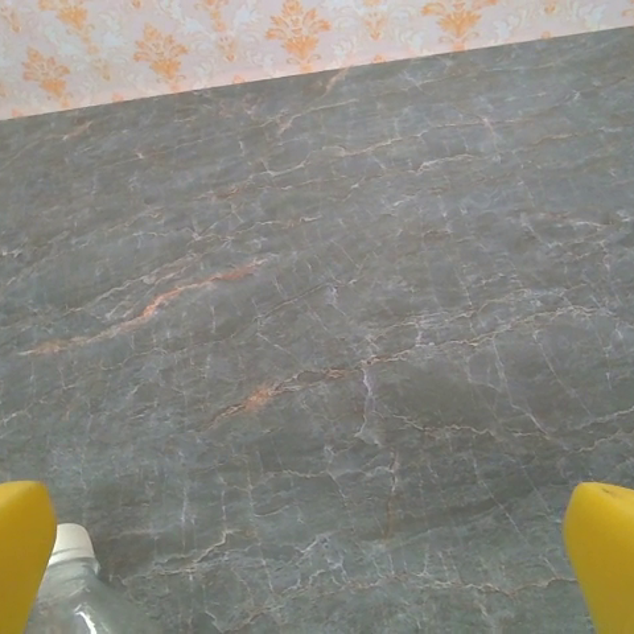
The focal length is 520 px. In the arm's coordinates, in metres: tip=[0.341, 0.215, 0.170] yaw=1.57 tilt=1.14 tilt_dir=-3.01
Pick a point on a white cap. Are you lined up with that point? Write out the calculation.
White cap: pixel (71, 538)
Spot straight below the gripper: (407, 623)
Error right in the image ≈ -0.137 m
Error up in the image ≈ 0.032 m
Image right, in the arm's axes = (cos(yaw), sin(yaw)) = (cos(1.57), sin(1.57)) = (0.001, 1.000)
Image up, in the arm's axes = (-sin(yaw), cos(yaw)) = (-1.000, 0.001)
Move = error right × image right + error up × image up = -0.137 × (0.001, 1.000) + 0.032 × (-1.000, 0.001) = (-0.032, -0.137) m
Goal = tip + move = (0.341, 0.215) + (-0.032, -0.137) = (0.309, 0.078) m
Length of the move = √((-0.032)² + (-0.137)²) = 0.141 m
Lined up (within 0.02 m)? 0.141 ≥ 0.02, so no
